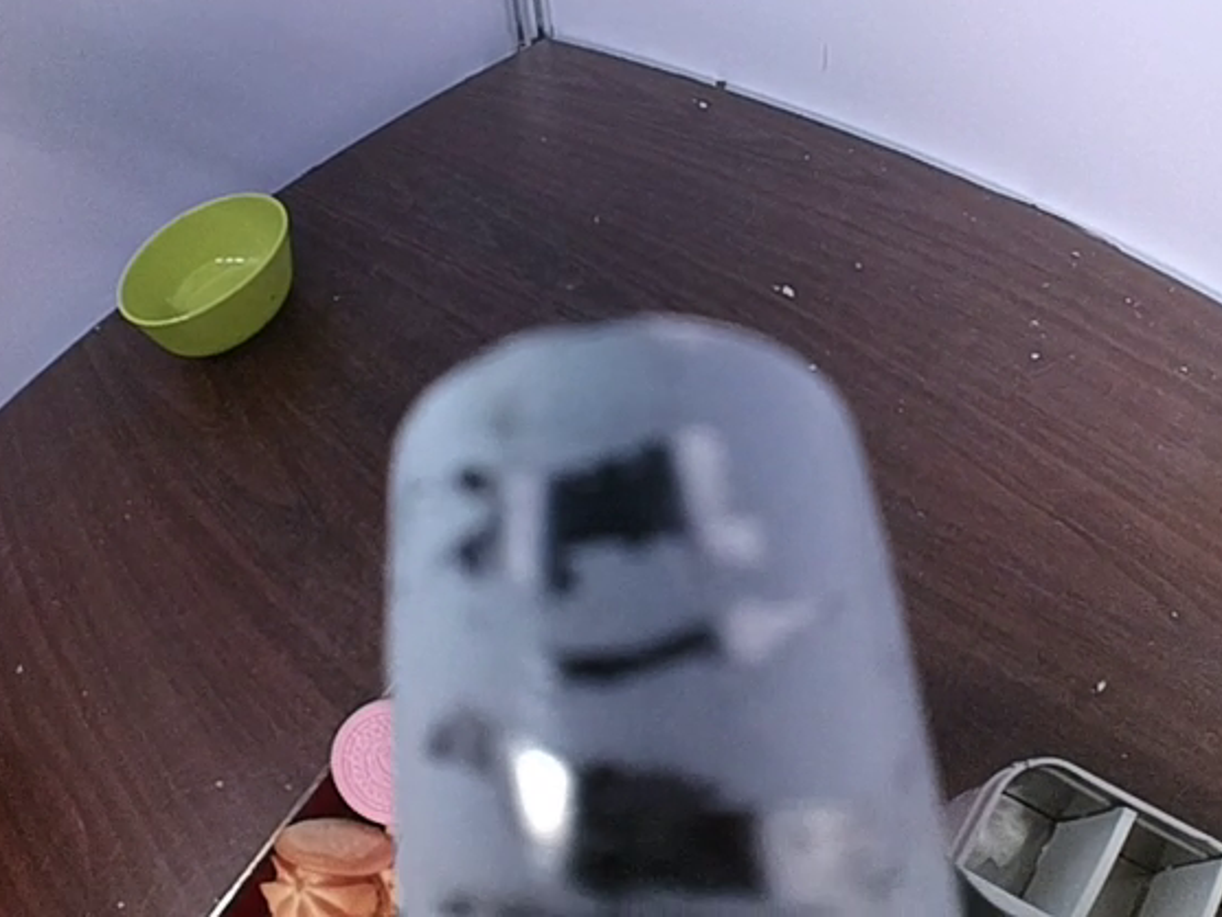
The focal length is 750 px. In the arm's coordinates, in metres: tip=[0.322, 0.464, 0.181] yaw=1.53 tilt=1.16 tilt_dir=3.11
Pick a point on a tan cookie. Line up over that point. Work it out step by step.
Tan cookie: pixel (356, 845)
Going straight down, the gripper lands at: (706, 877)
Offset right in the picture ≈ -0.036 m
Offset up in the picture ≈ -0.015 m (as if seen from straight overhead; perspective puts the point's pixel above the landing spot)
Picture right, in the arm's axes = (cos(yaw), sin(yaw)) = (cos(1.53), sin(1.53)) = (0.041, 0.999)
Picture up, in the arm's axes = (-sin(yaw), cos(yaw)) = (-0.999, 0.041)
Move = offset right * picture right + offset up * picture up = -0.036 * (0.041, 0.999) + (-0.015) * (-0.999, 0.041) = (0.014, -0.037) m
Target = tip + move = (0.322, 0.464) + (0.014, -0.037) = (0.336, 0.427) m
Distance to move = sqrt(0.014^2 + (-0.037)^2) = 0.040 m
Lined up before the move (within 0.02 m)? 0.040 >= 0.02, so no
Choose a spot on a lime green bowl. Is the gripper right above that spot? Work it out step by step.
Lime green bowl: pixel (205, 281)
Going straight down, the gripper lands at: (706, 877)
Offset right in the picture ≈ -0.301 m
Offset up in the picture ≈ 0.295 m
Picture right, in the arm's axes = (cos(yaw), sin(yaw)) = (cos(1.53), sin(1.53)) = (0.041, 0.999)
Picture up, in the arm's axes = (-sin(yaw), cos(yaw)) = (-0.999, 0.041)
Move = offset right * picture right + offset up * picture up = -0.301 * (0.041, 0.999) + 0.295 * (-0.999, 0.041) = (-0.307, -0.289) m
Target = tip + move = (0.322, 0.464) + (-0.307, -0.289) = (0.015, 0.175) m
Distance to move = sqrt((-0.307)^2 + (-0.289)^2) = 0.422 m
Lined up (within 0.02 m)? 0.422 >= 0.02, so no
